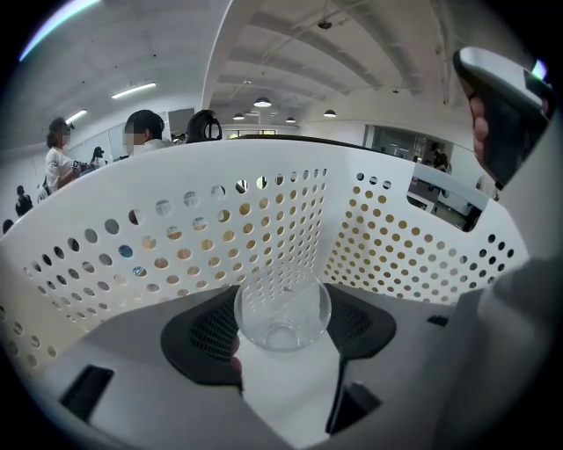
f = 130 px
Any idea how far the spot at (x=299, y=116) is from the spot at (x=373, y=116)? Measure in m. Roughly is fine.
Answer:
3.86 m
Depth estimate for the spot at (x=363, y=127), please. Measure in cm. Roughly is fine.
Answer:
426 cm
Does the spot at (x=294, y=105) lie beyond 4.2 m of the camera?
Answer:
Yep
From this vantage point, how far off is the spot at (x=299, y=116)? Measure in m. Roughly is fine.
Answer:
6.14 m
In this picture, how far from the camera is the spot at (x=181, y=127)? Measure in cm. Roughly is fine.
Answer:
331 cm
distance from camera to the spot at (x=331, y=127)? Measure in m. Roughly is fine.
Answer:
5.27 m
